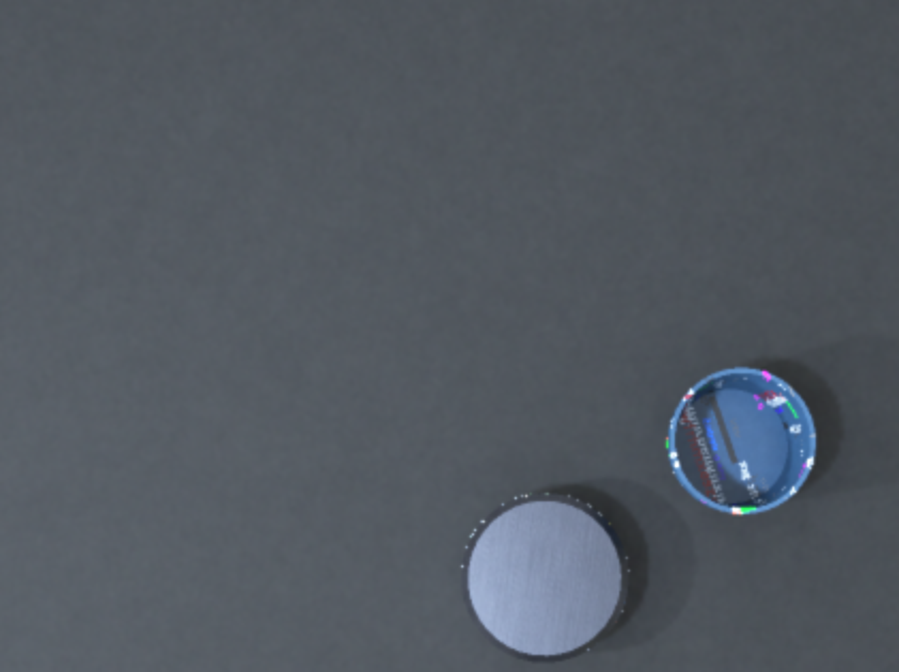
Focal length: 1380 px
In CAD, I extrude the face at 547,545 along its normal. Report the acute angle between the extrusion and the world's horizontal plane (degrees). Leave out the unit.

90

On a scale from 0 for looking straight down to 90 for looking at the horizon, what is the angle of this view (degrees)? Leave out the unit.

9

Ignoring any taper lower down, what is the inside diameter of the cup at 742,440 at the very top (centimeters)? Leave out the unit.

6.7

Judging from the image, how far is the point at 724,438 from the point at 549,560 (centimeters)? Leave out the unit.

11.7

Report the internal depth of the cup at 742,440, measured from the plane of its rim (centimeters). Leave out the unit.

5.3

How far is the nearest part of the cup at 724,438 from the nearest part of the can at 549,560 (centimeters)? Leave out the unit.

4.1

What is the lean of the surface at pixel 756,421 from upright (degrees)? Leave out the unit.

90

